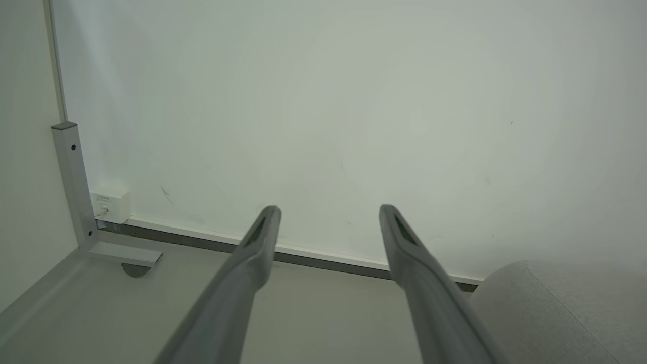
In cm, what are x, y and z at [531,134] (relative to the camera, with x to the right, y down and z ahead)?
(56.6, -16.1, 64.7)

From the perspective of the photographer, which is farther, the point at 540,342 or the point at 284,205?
the point at 284,205

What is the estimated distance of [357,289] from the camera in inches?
31.51

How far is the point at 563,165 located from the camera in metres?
0.691

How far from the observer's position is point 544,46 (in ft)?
1.802

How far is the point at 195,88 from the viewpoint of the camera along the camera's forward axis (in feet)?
1.890

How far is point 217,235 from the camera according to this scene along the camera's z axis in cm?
76.3

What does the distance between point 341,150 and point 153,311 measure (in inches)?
24.12

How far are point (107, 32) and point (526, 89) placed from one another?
1001 millimetres

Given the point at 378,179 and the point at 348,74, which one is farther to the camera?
the point at 378,179

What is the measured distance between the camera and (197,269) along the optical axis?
28.01 inches

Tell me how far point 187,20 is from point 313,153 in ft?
1.331

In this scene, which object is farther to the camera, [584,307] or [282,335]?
[282,335]

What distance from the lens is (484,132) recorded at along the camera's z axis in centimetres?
64.4

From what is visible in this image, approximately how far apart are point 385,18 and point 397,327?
79.8 cm

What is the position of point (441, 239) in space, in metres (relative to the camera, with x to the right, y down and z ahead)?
(0.389, 0.154, 0.804)

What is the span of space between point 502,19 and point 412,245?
0.706m

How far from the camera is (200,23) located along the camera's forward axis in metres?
0.517

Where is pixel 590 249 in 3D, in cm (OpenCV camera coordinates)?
(97.5, 20.6, 84.4)

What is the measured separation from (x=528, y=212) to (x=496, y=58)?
19.52 inches

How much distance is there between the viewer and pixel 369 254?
825 mm
